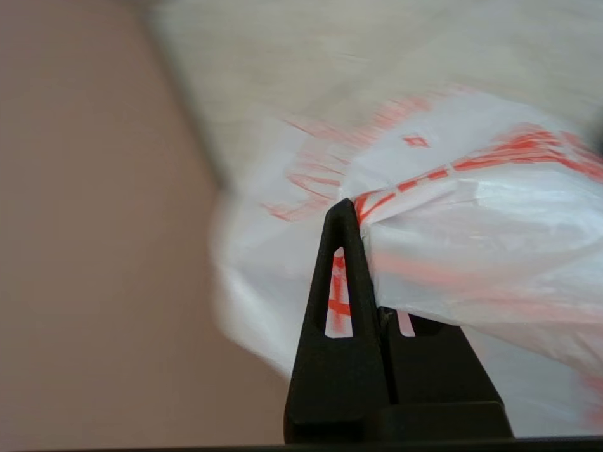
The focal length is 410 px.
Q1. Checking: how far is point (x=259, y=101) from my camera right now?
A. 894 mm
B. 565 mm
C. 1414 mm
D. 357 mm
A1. A

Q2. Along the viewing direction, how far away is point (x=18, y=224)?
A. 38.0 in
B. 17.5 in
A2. B

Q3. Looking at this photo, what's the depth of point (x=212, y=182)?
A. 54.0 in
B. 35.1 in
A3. B

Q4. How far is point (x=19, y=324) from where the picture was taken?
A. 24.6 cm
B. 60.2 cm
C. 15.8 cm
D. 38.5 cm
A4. D

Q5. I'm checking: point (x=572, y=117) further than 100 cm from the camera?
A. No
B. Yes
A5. A

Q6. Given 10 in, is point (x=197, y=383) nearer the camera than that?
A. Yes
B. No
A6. B

